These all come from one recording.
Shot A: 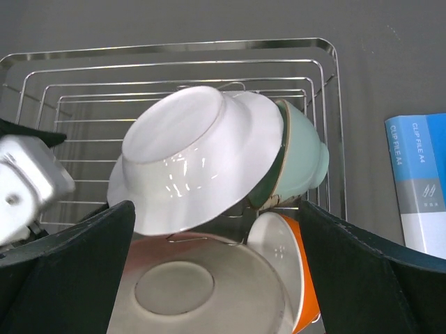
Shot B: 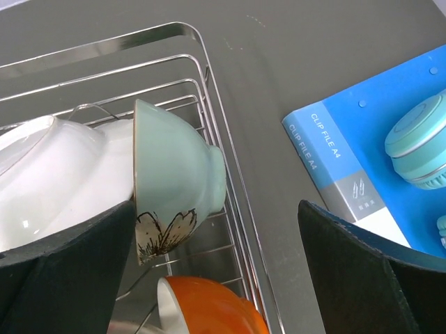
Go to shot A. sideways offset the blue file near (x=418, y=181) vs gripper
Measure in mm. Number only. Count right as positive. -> 246
